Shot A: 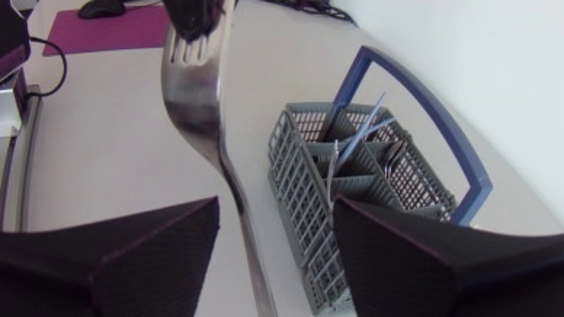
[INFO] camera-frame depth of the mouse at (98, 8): 64.8 centimeters
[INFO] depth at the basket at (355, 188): 33.8 centimeters
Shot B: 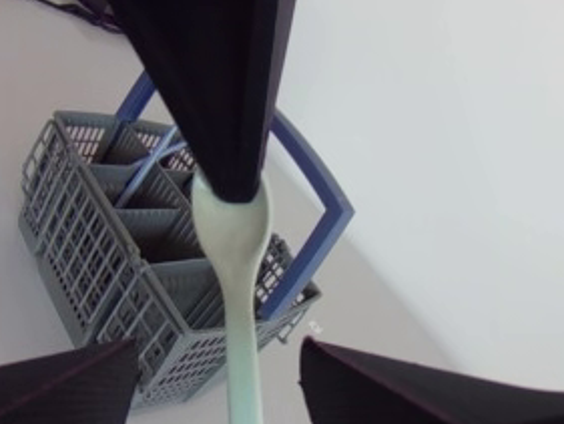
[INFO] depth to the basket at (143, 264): 25.4 centimeters
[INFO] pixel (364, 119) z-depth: 80.1 centimeters
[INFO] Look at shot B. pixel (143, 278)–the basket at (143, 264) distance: 0.8 centimeters
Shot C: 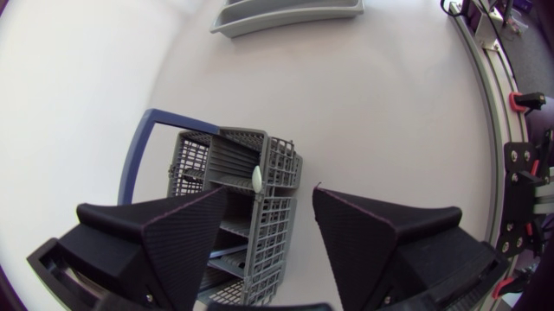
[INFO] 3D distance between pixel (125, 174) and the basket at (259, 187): 12.1 centimeters
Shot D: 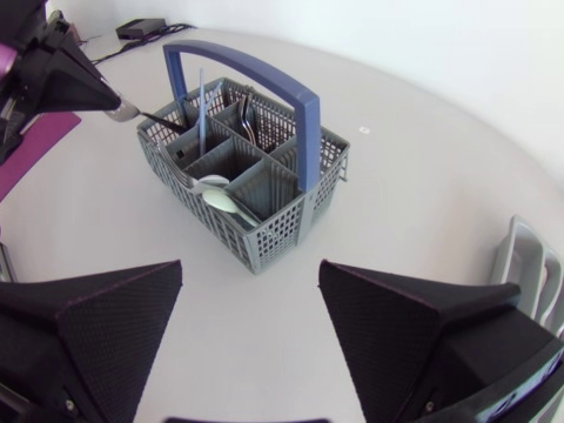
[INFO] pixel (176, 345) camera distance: 26.5 centimeters
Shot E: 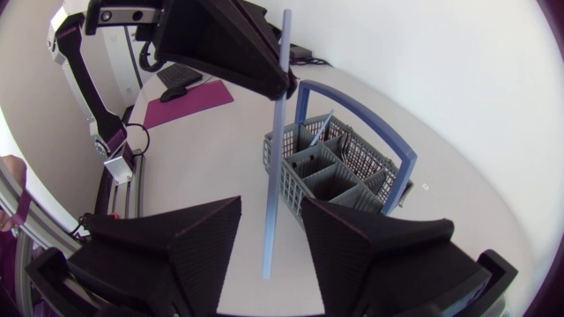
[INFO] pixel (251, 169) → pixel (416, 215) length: 37.9 centimeters
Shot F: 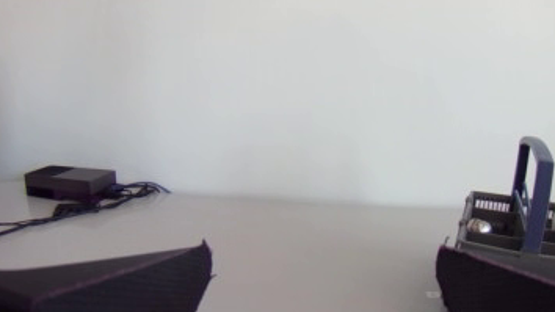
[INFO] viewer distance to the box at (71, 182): 72.5 centimeters
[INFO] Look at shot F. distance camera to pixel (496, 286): 6.4 centimeters
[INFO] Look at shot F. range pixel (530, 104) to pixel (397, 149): 36.2 centimeters
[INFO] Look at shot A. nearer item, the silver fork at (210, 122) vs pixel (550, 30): the silver fork at (210, 122)
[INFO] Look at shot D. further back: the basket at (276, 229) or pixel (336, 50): pixel (336, 50)
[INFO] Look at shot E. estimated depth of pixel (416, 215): 32.5 centimeters
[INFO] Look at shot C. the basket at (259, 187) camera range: 17.5 centimeters
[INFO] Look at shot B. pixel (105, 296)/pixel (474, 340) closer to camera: pixel (105, 296)
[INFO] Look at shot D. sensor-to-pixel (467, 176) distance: 40.9 centimeters
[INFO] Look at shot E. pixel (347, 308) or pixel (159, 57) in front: pixel (347, 308)
